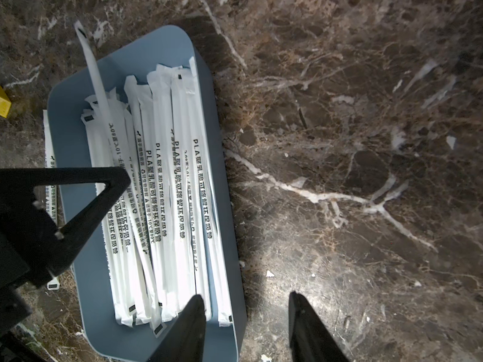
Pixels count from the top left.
| lateral and vertical gripper move to the storage box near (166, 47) | 0.07 m to the left; 0.11 m up |
| the storage box along-axis offset from the gripper tips | 0.14 m |
